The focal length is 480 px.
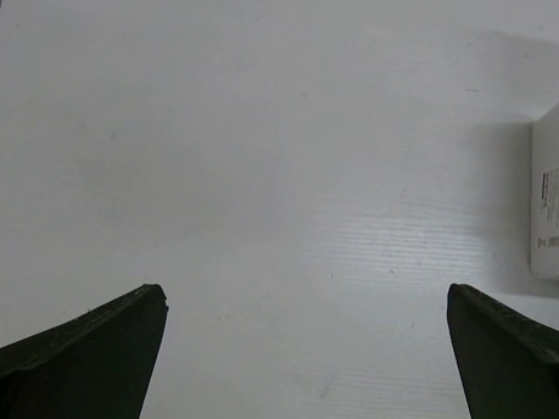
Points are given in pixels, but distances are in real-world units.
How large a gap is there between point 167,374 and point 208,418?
0.044 metres

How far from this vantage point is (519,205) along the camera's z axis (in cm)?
39.0

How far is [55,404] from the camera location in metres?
0.093

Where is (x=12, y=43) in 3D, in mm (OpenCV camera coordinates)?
(-209, -130, 401)

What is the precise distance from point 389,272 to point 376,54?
18.9 cm

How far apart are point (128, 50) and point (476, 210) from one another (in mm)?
314

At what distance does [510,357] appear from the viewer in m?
0.095

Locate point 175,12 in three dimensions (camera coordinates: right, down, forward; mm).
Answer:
(-85, -163, 415)

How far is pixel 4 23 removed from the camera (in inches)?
15.96

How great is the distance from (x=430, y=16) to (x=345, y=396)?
335 mm

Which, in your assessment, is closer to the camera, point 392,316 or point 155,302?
point 155,302

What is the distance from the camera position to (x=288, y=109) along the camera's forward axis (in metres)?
0.400

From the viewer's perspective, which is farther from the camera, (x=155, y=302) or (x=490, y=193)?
(x=490, y=193)

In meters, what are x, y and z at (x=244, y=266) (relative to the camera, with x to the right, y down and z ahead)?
(-0.027, 0.044, 0.367)

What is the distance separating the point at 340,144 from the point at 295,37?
0.334 feet

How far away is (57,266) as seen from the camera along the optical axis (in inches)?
14.24

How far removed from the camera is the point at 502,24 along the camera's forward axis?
0.430 m

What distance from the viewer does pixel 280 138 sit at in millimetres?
393

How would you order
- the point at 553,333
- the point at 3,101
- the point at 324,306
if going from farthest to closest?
1. the point at 3,101
2. the point at 324,306
3. the point at 553,333

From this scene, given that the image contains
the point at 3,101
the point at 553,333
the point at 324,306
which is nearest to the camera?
the point at 553,333

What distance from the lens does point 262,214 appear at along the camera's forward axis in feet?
1.239

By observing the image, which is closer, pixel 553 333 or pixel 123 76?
pixel 553 333

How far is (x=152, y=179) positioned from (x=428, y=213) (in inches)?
8.70
